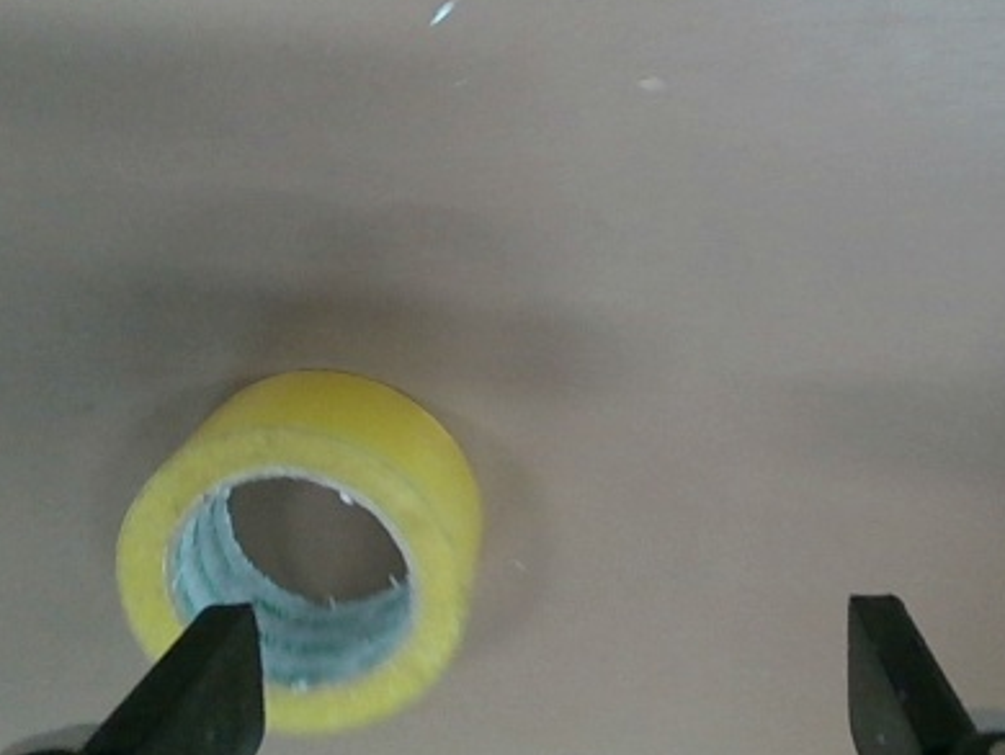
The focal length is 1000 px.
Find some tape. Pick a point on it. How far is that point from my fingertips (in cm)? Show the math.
Where the fingertips would meet: at (556, 617), depth ≈ 16.4 cm
Tape: at (344, 663), depth ≈ 30.7 cm
Forward = object depth − fingertip depth = 30.7 − 16.4 = 14.3 cm
Right of the fingertips ≈ -7.5 cm
Down from the fingertips ≈ 6.7 cm
Distance = √(forward² + right² + down²) = √(14.3² + (-7.5)² + 6.7²) = 17.5 cm
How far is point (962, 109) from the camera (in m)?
0.319
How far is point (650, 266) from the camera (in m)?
0.329
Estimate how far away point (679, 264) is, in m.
0.329
